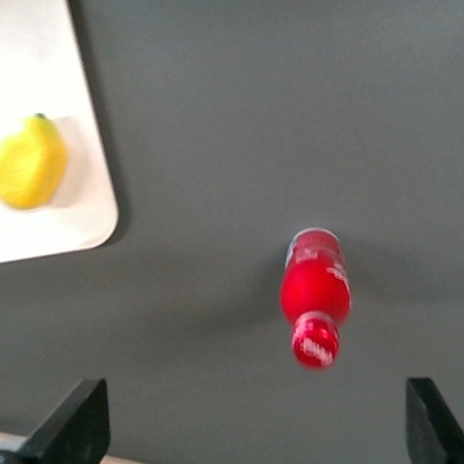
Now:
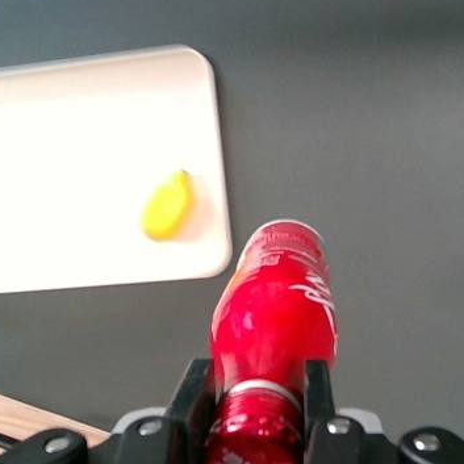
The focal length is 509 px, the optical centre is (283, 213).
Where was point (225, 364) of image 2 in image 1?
moved
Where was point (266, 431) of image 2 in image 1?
moved
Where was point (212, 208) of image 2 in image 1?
[88, 160]
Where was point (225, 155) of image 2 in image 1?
[95, 89]
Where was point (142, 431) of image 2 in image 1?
on the gripper
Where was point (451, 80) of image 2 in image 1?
out of view
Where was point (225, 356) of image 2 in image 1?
moved
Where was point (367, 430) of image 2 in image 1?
on the gripper
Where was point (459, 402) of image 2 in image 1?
[416, 365]
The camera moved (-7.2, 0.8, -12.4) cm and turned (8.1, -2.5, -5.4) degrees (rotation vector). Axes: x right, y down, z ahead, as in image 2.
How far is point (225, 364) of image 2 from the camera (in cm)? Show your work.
Match in image 1: it moved, so can't triangulate
Depth by eye ≈ 15.9 cm
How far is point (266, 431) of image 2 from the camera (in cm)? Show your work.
Match in image 1: it moved, so can't triangulate
Depth by eye ≈ 12.4 cm
